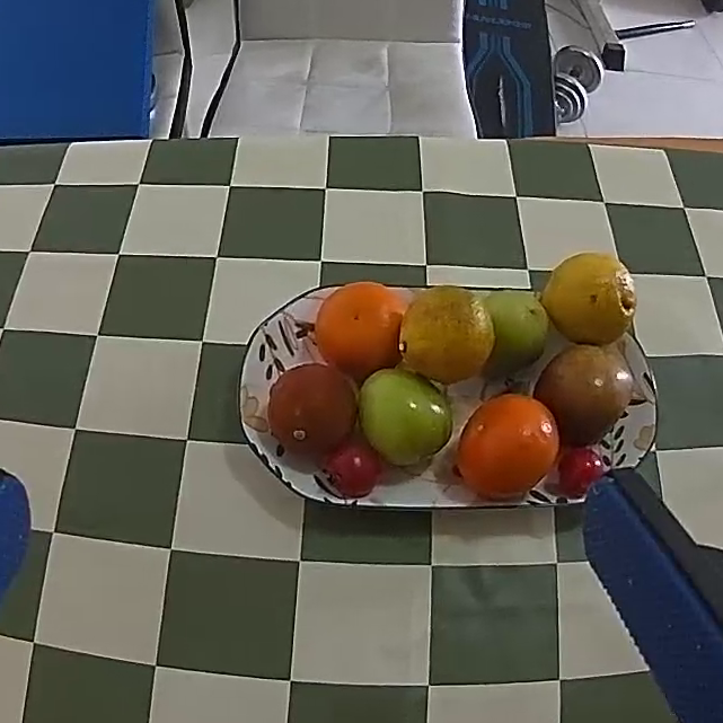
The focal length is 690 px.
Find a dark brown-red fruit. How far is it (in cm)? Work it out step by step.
Pixel: (310, 410)
Edges: (311, 363), (311, 457)
Size in the image = 457 − 363 = 94 px
Actual size ≈ 5.5 cm
Distance from the camera = focal length × actual size ÷ size in the image = 690 × 5.5 ÷ 94 = 40.4 cm
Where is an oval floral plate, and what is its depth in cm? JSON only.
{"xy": [280, 343], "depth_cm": 45.7}
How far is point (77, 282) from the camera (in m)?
0.516
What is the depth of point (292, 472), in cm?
40.0
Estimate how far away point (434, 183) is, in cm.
56.1
